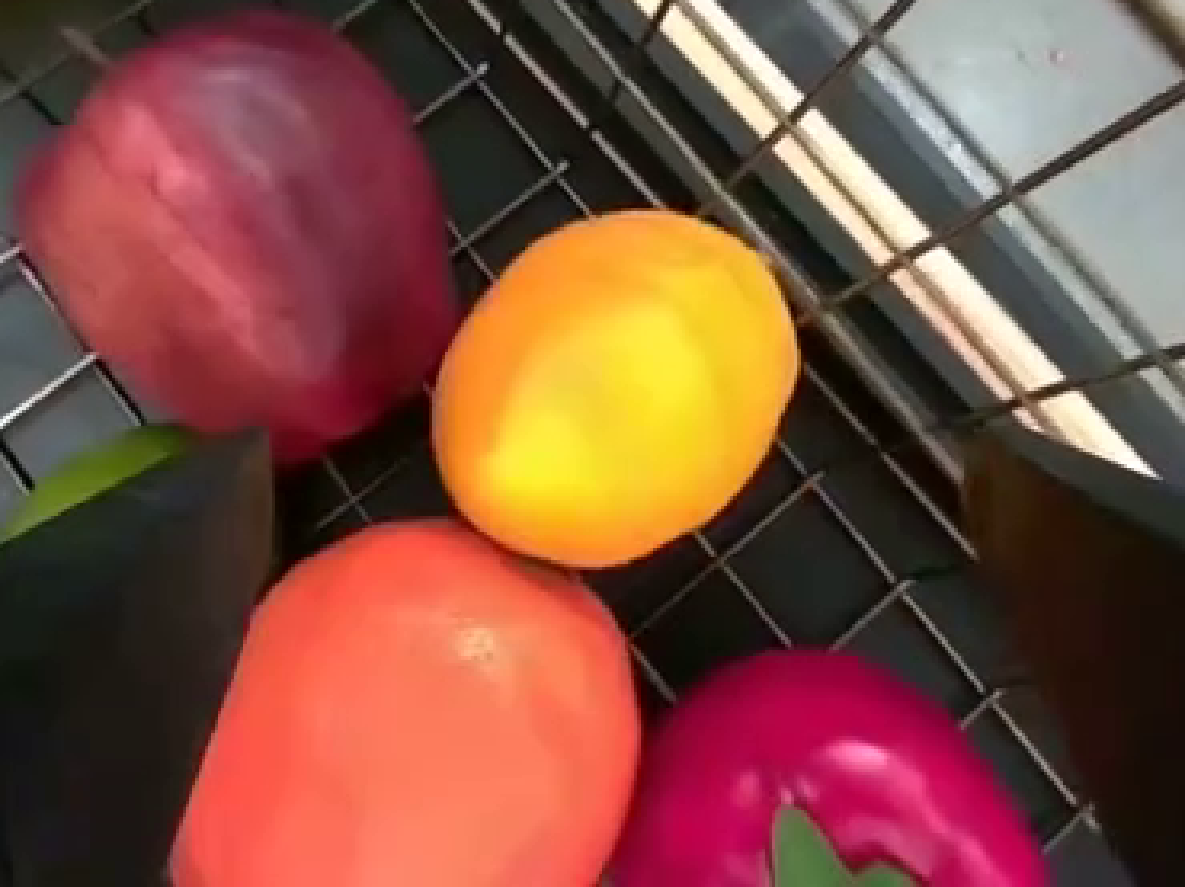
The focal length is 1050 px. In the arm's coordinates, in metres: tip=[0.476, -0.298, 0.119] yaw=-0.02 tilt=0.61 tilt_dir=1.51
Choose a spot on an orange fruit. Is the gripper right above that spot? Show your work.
Orange fruit: pixel (619, 373)
Where the gripper would land: (609, 510)
Offset right in the picture ≈ 0.002 m
Offset up in the picture ≈ 0.020 m
Picture right, in the arm's axes = (cos(yaw), sin(yaw)) = (cos(-0.02), sin(-0.02)) = (1.000, -0.020)
Picture up, in the arm's axes = (-sin(yaw), cos(yaw)) = (0.020, 1.000)
Move = offset right × picture right + offset up × picture up = 0.002 × (1.000, -0.020) + 0.020 × (0.020, 1.000) = (0.002, 0.020) m
New position = tip + move = (0.476, -0.298) + (0.002, 0.020) = (0.478, -0.278) m
Length of the move = √(0.002² + 0.020²) = 0.02010 m
Lined up (within 0.02 m)? 0.02010 ≥ 0.02, so no
